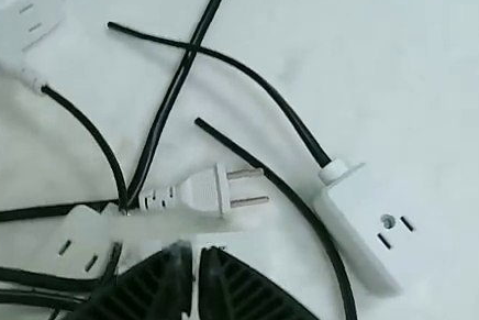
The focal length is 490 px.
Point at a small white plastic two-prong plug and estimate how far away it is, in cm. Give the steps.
Pixel: (203, 192)
Edges: (196, 173), (209, 214)
Span in pixels = √((209 − 196)² + (214 − 173)²) = 43 px
True span ≈ 1.8 cm
Distance = focal length × true span / span in pixels = 490 × 1.8 / 43 = 20.5 cm
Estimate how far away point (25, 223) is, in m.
0.206
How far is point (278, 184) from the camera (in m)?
0.209
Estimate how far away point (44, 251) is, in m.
0.182
